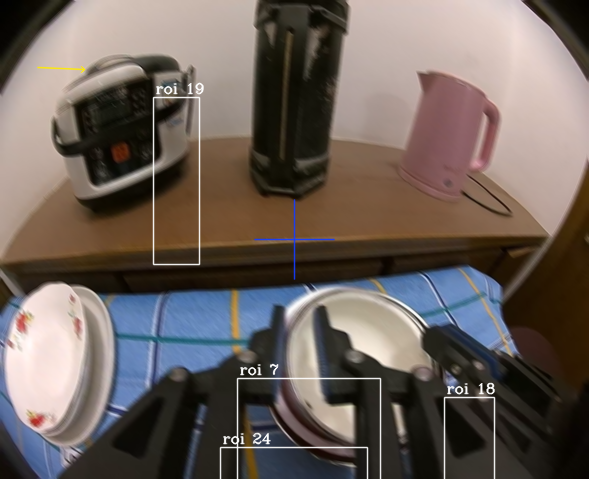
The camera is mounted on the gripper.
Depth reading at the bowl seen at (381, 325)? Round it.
15 centimeters

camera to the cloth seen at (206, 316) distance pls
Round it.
20 centimeters

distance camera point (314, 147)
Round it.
25 centimeters

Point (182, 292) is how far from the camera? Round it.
22 centimeters

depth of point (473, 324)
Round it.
21 centimeters

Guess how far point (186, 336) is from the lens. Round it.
18 centimeters

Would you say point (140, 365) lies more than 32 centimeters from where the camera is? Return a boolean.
False

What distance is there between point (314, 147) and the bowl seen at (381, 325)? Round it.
21 centimeters

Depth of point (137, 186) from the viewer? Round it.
23 centimeters

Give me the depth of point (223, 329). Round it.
19 centimeters

